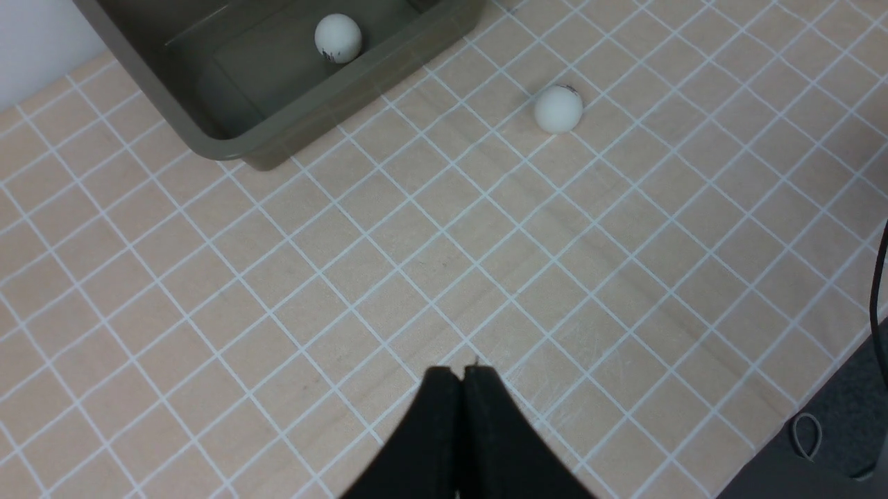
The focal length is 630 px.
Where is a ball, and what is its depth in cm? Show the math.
Position in the image: (337, 32)
Edges: (315, 38), (361, 38)
Size in pixels = 361 - 315 = 46 px
Actual size ≈ 3.8 cm
Distance = focal length * actual size / size in pixels = 630 * 3.8 / 46 = 52.0 cm
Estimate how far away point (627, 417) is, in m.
0.451
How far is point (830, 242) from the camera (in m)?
0.499
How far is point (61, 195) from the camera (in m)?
0.515
